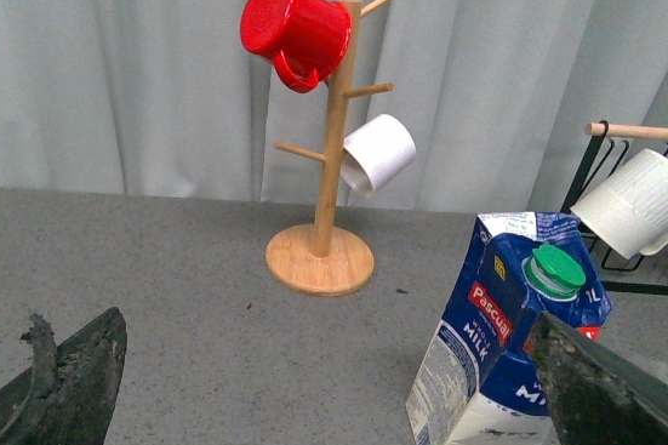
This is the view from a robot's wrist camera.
Seen from the camera, the red mug near 292,24 lies at a depth of 37 cm.
The arm's lateral step to align the jaws with the mug tree near 327,120 is 4 cm to the right.
Depth-wise, along the approach, the mug tree near 327,120 lies in front of the fingers by 39 cm.
